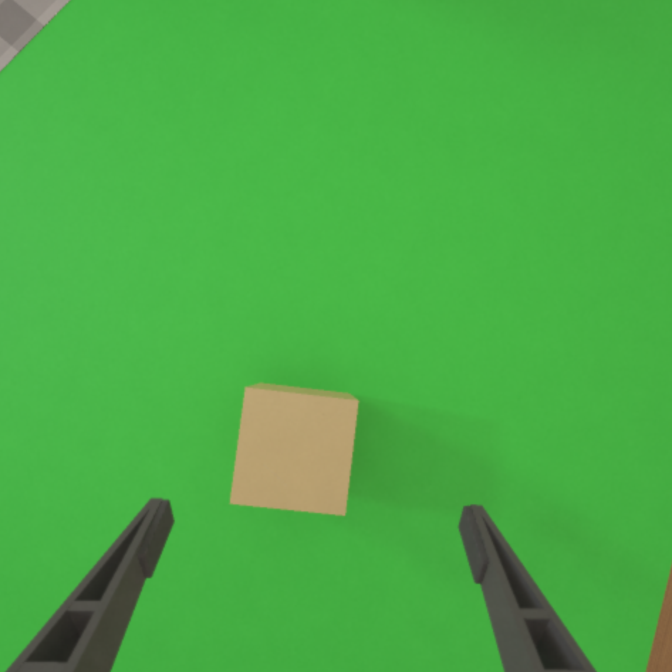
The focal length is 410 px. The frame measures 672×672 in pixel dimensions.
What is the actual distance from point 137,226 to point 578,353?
233 mm

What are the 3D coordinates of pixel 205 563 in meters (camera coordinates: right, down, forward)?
(-0.063, 0.109, 0.194)

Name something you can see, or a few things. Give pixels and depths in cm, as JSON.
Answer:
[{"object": "cube", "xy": [294, 449], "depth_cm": 15.7}]

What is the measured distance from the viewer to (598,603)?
0.202 metres

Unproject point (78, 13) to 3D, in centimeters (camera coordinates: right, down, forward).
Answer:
(-13.1, -16.4, 21.1)

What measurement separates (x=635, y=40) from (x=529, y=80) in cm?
6.6

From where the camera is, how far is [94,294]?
0.201 meters

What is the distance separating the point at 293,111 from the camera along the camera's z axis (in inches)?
8.39

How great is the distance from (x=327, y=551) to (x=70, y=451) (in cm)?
13.2

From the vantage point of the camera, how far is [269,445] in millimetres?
156

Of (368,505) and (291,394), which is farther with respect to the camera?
(368,505)

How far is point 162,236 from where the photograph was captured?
205 mm

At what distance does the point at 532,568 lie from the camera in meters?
0.202

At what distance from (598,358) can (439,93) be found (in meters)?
0.162

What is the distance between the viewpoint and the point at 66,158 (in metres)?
0.205

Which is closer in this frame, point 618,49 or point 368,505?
point 368,505

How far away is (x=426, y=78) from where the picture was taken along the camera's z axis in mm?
218

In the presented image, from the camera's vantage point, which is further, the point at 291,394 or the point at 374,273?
the point at 374,273
